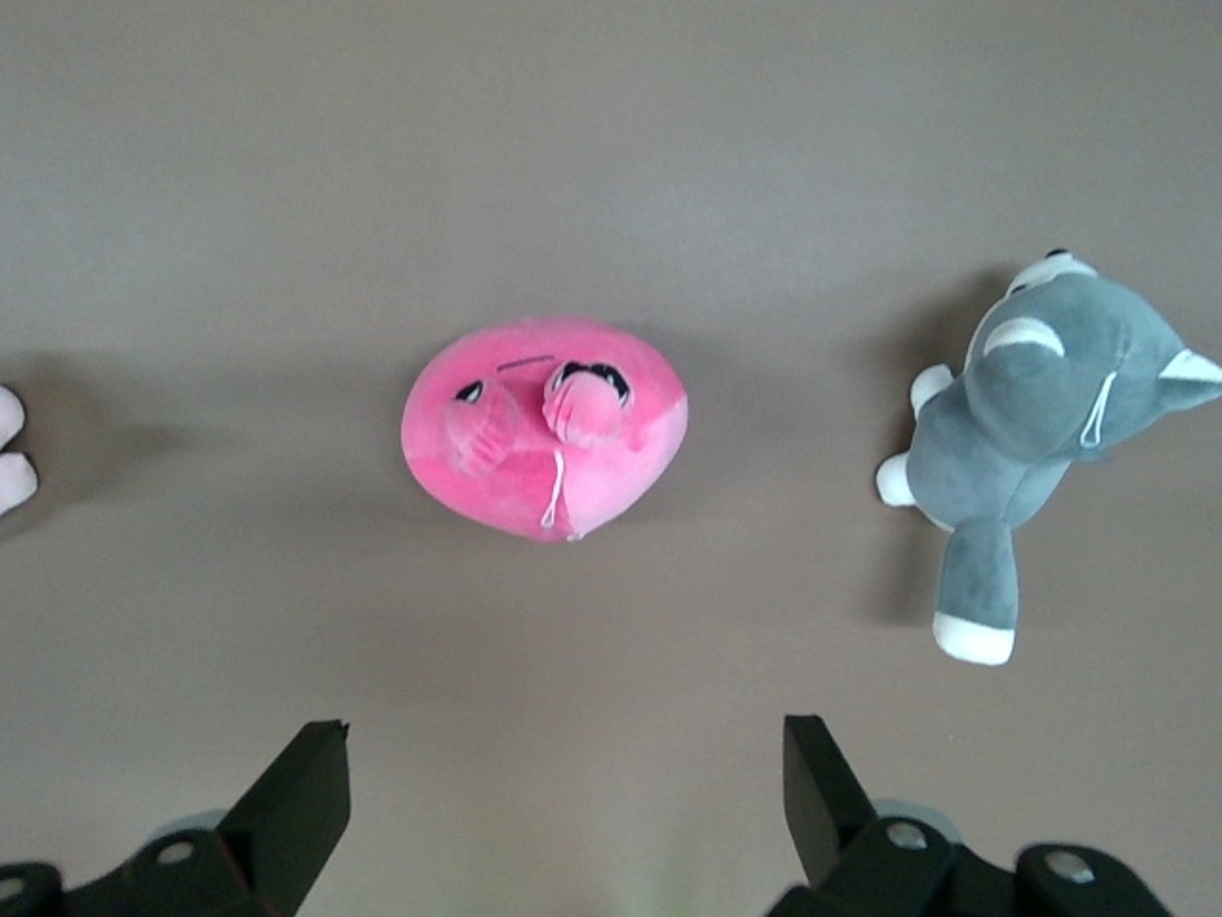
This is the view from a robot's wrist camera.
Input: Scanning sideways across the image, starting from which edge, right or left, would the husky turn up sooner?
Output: Right
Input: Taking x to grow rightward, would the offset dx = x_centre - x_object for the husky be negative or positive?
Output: Negative
